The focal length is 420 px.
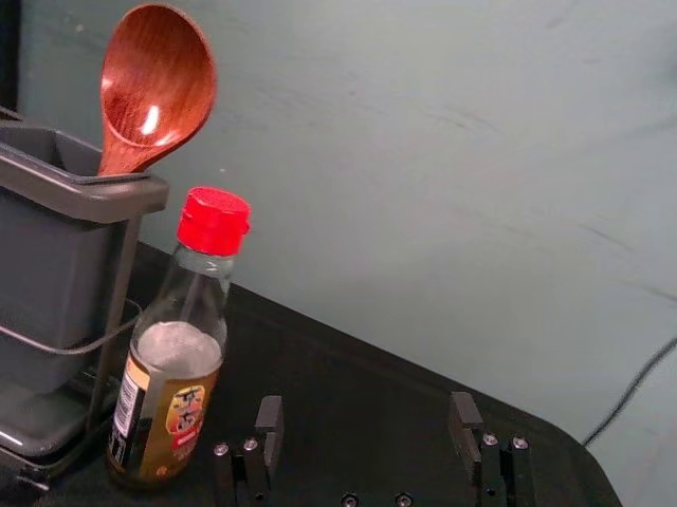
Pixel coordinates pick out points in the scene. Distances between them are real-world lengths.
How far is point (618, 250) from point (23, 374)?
757mm

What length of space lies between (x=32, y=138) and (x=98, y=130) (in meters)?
0.656

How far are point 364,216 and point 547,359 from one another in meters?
0.412

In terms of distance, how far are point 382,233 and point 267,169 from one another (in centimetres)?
23.1

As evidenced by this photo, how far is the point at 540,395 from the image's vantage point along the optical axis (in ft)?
2.474

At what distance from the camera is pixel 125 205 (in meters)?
0.179

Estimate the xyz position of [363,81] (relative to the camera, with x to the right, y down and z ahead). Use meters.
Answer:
(0.040, -0.275, 0.660)

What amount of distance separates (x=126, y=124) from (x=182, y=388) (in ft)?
0.432

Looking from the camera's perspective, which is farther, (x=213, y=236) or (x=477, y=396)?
(x=477, y=396)

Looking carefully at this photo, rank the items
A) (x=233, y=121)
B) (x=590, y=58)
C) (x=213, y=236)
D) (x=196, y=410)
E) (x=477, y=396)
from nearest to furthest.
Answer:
1. (x=213, y=236)
2. (x=196, y=410)
3. (x=477, y=396)
4. (x=590, y=58)
5. (x=233, y=121)

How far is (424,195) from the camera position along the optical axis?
69.2cm

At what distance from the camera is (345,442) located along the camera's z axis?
32.3 cm

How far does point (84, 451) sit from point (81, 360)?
6.5 centimetres

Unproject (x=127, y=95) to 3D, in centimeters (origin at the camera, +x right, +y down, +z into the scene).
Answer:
(-10.4, -7.9, 20.4)

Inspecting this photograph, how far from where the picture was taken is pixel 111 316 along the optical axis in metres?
0.211

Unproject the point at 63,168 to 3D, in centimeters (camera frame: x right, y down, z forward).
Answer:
(-14.4, -4.5, 21.7)

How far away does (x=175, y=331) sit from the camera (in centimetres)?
19.5

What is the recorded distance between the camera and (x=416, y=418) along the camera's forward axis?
1.234 ft

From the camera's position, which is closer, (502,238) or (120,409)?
(120,409)

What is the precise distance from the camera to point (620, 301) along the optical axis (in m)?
0.679

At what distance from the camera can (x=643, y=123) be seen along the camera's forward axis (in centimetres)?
60.1

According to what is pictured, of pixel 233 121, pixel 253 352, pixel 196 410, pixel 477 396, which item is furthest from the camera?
pixel 233 121

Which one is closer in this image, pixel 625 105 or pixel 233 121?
pixel 625 105
